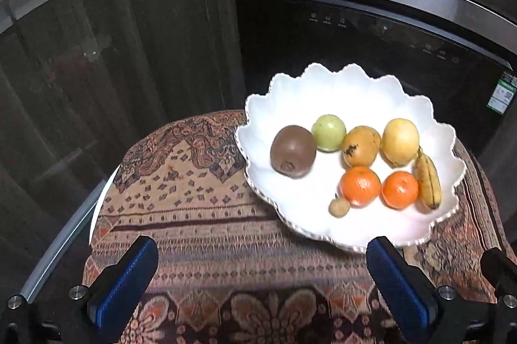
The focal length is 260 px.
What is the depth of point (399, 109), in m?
0.35
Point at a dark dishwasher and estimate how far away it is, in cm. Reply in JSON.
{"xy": [371, 39], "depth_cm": 40.2}
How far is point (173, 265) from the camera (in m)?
0.26
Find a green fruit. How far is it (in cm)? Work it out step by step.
Position in the image: (329, 133)
Endpoints: (323, 115), (336, 150)
Span in pixels = √((336 − 323)² + (150 − 115)²) = 37 px
Actual span ≈ 4.9 cm
Distance from the camera = focal length × actual span / span in pixels = 260 × 4.9 / 37 = 34.4 cm
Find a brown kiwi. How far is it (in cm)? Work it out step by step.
Position in the image: (293, 151)
Endpoints: (285, 175), (301, 127)
Span in pixels = √((301 − 285)² + (175 − 127)²) = 51 px
Actual span ≈ 6.2 cm
Distance from the camera = focal length × actual span / span in pixels = 260 × 6.2 / 51 = 31.6 cm
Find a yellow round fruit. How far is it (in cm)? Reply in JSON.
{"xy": [400, 141], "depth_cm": 29.6}
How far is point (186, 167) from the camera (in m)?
0.35
